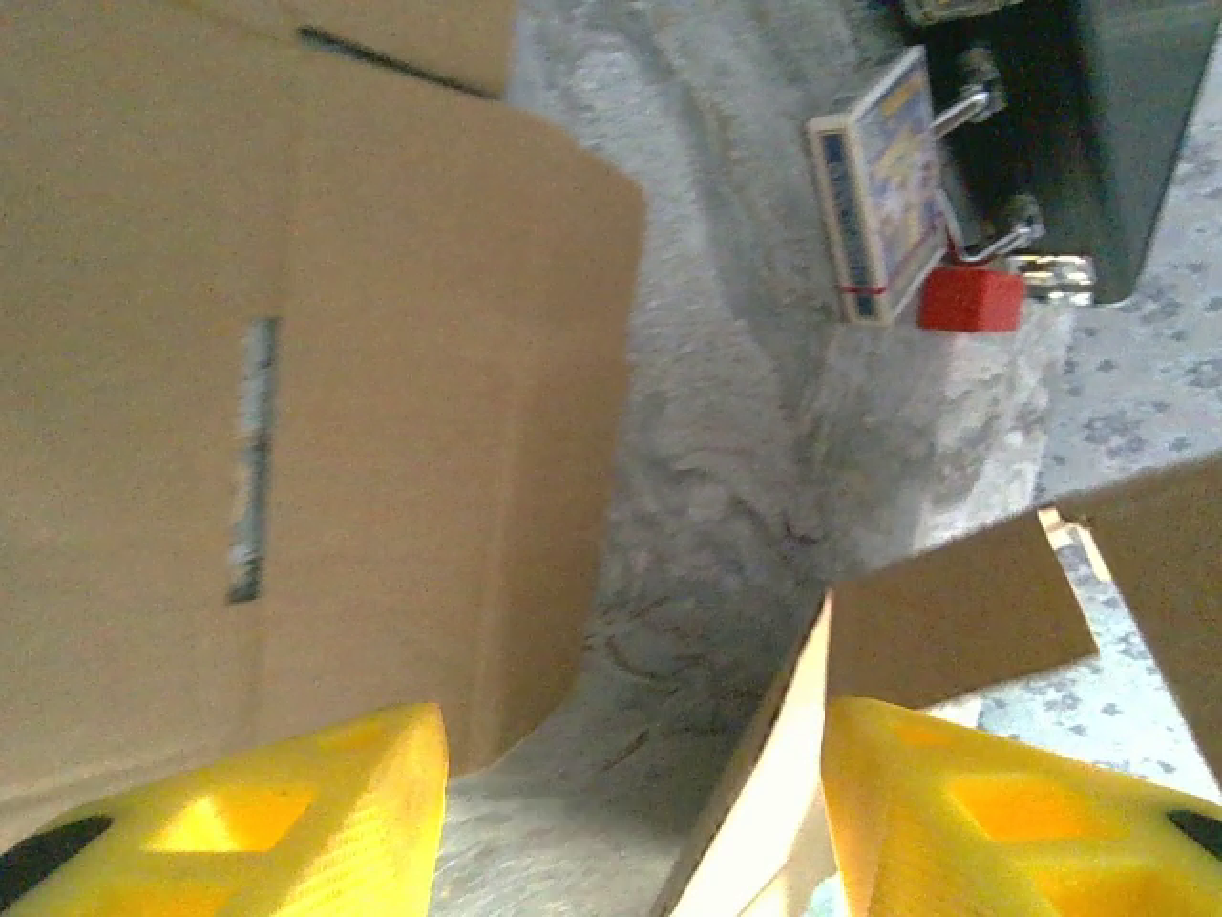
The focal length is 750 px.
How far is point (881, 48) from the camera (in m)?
0.29
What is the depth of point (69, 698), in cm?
13.3
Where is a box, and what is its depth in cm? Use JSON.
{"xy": [210, 176], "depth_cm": 13.4}
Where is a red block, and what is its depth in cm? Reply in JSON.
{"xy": [974, 300], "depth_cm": 35.1}
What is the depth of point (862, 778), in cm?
7.9
